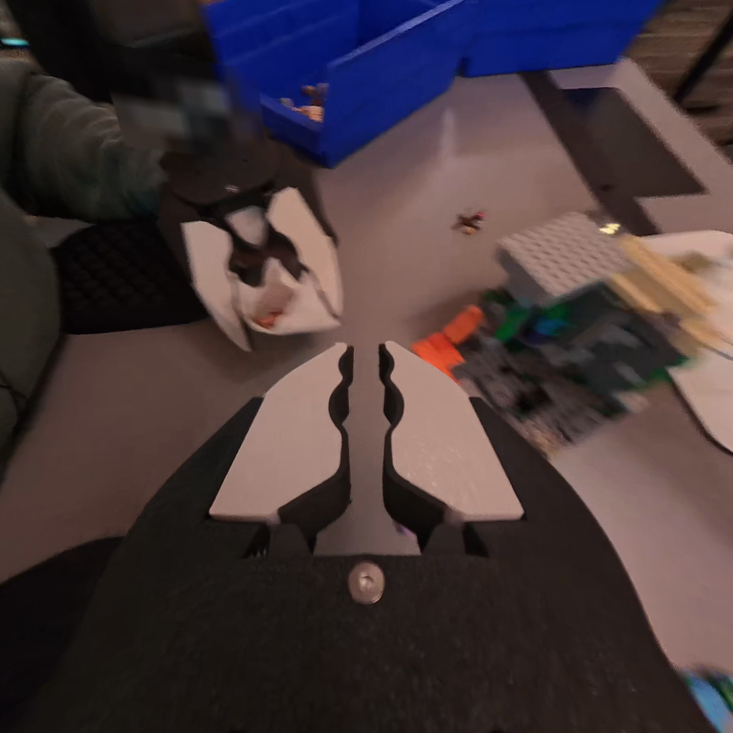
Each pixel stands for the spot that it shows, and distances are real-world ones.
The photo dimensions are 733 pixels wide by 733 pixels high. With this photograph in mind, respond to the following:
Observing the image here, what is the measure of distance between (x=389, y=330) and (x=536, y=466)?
21.5cm

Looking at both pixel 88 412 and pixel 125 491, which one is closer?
pixel 125 491

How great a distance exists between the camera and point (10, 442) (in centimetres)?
23.2

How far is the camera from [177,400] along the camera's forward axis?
24.9 cm

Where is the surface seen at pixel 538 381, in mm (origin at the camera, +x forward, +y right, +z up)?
(252, 141, -12)

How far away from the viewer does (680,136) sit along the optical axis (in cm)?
41.5

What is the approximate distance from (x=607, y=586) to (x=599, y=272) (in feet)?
0.617

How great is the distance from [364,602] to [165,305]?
0.298 meters

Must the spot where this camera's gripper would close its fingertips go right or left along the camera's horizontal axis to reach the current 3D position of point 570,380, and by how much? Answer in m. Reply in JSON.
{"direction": "right", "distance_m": 0.167}

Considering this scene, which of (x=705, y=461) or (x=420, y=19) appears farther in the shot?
(x=420, y=19)

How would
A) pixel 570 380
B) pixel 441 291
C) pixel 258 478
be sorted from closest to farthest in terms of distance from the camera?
pixel 258 478, pixel 570 380, pixel 441 291

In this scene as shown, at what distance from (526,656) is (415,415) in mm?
53

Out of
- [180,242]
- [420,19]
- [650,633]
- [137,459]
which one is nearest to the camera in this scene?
[650,633]

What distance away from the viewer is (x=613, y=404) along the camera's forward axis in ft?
0.789

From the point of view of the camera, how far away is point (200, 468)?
0.073 meters

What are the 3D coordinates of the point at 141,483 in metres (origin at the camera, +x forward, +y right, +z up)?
(0.221, -0.162, -0.084)

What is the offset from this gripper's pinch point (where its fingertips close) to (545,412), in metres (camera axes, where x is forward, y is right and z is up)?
(0.096, 0.140, -0.045)

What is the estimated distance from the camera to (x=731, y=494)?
0.717ft

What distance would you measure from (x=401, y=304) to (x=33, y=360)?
0.301 metres

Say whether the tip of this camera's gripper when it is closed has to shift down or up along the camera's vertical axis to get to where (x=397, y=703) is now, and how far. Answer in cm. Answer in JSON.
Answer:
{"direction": "down", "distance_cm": 5.1}

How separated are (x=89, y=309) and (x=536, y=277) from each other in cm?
35.1

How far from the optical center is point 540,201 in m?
0.357

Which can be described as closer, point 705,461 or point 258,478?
point 258,478

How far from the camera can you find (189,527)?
6.1 centimetres

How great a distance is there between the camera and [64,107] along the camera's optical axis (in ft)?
0.931

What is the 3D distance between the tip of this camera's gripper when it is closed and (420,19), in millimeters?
418

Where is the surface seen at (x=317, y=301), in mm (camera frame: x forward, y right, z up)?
(195, -31, 41)
